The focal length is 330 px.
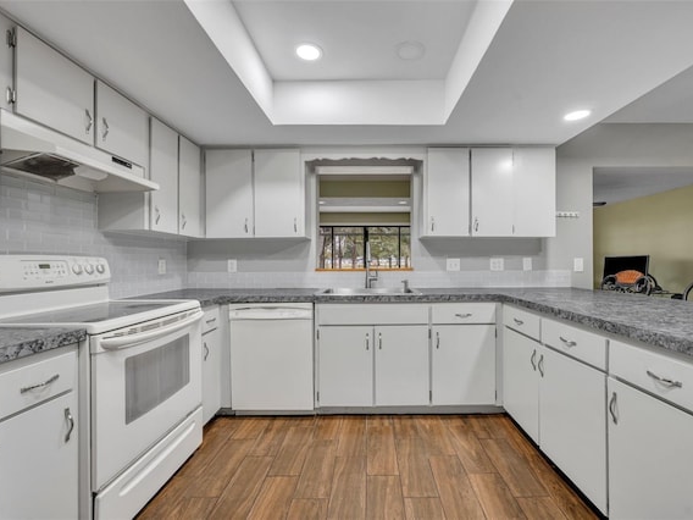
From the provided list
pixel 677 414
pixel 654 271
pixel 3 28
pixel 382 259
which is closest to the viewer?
pixel 677 414

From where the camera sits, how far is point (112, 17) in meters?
1.34

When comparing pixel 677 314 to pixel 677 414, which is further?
pixel 677 314

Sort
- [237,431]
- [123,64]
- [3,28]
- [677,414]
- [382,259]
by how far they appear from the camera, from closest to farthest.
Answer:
[677,414] → [3,28] → [123,64] → [237,431] → [382,259]

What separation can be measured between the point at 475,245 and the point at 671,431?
2.06m

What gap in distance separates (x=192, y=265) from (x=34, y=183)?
141 centimetres

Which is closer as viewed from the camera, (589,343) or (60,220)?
(589,343)

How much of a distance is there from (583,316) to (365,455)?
138 cm

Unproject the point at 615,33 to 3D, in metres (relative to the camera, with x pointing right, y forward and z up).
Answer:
(1.11, 1.32, 0.93)

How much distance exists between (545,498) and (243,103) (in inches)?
103

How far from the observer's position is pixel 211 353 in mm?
2322

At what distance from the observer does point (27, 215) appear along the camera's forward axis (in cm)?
168

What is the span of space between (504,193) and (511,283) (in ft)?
2.68

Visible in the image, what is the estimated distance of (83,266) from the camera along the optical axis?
1.87 meters

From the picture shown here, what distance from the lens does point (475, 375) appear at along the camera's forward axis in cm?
235

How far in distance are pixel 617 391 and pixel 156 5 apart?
2.26 meters

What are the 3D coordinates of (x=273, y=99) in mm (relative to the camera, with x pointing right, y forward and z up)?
(-493, 2325, 1103)

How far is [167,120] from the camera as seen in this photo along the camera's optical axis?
2.29 meters

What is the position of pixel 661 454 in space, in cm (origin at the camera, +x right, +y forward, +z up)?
(103, 104, -63)

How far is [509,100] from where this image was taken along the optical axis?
1.92 metres

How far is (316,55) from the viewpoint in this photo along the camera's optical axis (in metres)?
2.01

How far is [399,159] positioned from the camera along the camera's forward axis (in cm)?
291
